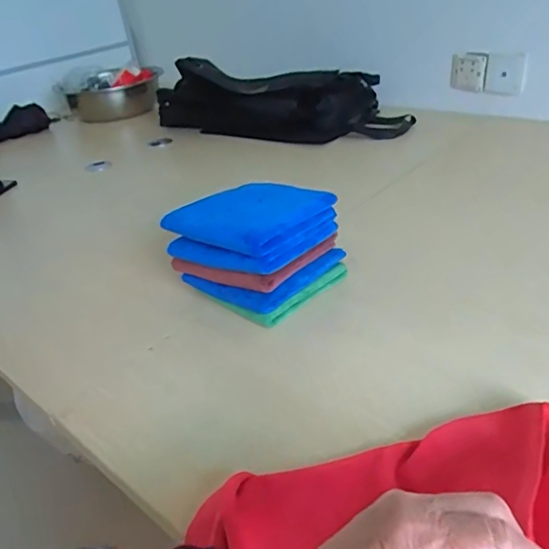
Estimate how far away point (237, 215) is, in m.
0.652
